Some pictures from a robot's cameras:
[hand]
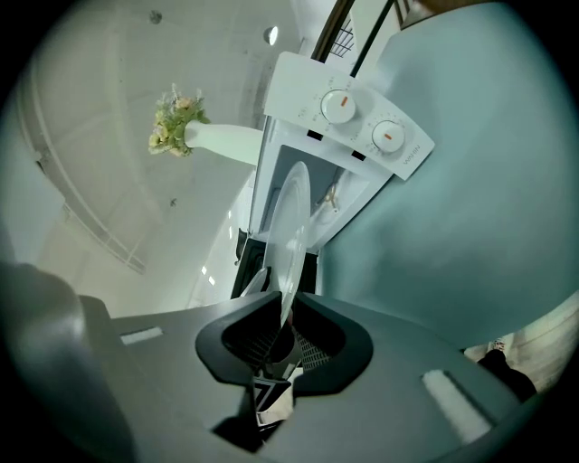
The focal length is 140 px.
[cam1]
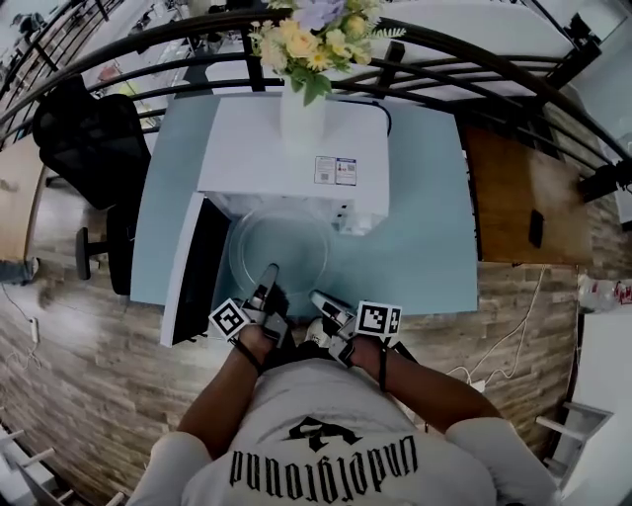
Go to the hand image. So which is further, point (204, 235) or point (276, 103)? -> point (204, 235)
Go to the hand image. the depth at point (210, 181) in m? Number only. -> 3.47
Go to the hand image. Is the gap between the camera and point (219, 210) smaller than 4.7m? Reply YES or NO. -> YES
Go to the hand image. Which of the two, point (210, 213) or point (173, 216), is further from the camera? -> point (210, 213)
